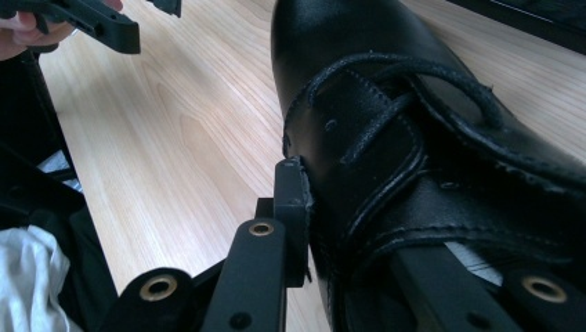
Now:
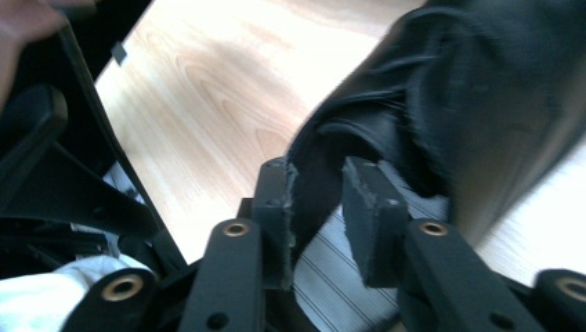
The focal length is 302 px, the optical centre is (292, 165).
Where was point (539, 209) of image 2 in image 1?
hidden
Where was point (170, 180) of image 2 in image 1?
[97, 154]
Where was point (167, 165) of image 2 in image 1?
[97, 139]
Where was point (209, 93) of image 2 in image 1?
[147, 75]
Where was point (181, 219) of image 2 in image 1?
[100, 192]
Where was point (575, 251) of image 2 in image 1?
hidden
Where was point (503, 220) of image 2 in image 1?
hidden
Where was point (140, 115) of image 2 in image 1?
[81, 88]
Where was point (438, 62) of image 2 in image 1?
moved
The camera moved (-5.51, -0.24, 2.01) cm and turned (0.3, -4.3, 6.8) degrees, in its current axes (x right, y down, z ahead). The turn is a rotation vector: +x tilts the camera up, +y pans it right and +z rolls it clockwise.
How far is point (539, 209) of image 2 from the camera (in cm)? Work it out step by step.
Match in image 1: hidden, so can't triangulate
Depth ≈ 15.6 cm
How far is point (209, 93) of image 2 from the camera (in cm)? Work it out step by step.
Match in image 1: (147, 75)
Lens distortion: small
With the camera's turn undone = (147, 75) rotated by (-0.3, 4.3, -6.8) degrees = (165, 96)
Shift in x = 165 − 209 = -44 px
Pixels from centre = 165 − 292 = -127 px
Depth = (focal length × move right − pixels from centre × move ahead) ÷ shift = (302 × (-5.51) − (-127) × 2.01) ÷ (-44) = (-1664.02 − (-255.27)) ÷ (-44) = -1408.75 ÷ (-44) = 32.0 cm
